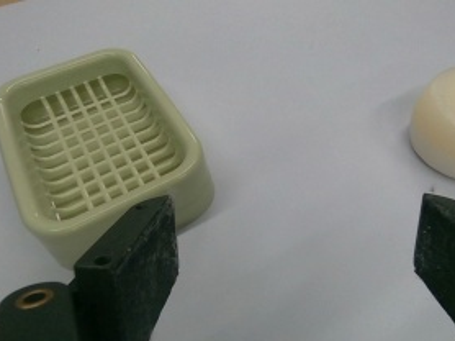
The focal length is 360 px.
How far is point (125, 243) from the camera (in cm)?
7.4
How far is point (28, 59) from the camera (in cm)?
27.2
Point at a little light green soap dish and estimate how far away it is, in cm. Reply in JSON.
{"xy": [102, 150], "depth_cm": 19.1}
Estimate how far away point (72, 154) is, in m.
0.193
